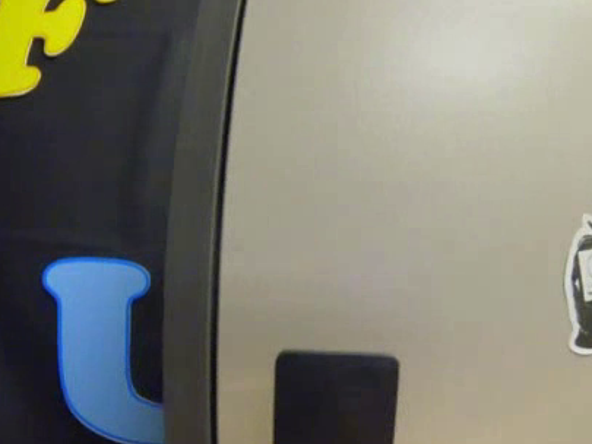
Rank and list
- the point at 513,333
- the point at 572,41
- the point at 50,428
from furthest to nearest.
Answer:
the point at 50,428
the point at 572,41
the point at 513,333

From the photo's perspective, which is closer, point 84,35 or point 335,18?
point 335,18

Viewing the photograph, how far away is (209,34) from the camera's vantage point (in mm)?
145

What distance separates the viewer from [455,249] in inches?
5.38

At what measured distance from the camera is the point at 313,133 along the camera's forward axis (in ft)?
0.462

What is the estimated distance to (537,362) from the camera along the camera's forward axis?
130 millimetres

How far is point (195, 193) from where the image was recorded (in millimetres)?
134

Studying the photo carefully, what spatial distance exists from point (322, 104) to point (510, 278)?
0.086 meters

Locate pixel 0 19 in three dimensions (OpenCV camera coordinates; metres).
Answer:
(-0.540, -0.440, 0.665)

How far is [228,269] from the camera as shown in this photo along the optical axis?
5.13 inches

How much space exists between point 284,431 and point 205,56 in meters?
0.128

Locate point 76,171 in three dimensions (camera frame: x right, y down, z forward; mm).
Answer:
(-326, -92, 645)

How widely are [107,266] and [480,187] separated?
1.899 ft

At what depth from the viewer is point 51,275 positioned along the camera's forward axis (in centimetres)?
60.4

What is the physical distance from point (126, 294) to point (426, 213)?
0.560 metres

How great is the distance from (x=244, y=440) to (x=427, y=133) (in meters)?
0.118

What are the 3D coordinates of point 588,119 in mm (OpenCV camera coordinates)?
(107, -47, 147)

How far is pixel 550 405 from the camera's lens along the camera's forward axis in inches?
4.93

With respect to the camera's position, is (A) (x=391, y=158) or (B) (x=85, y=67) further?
(B) (x=85, y=67)

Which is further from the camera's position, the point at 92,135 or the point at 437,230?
the point at 92,135

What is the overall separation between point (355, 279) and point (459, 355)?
0.137 ft

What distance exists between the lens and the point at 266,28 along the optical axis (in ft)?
0.481

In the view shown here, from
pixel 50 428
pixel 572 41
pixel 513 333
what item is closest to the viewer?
pixel 513 333
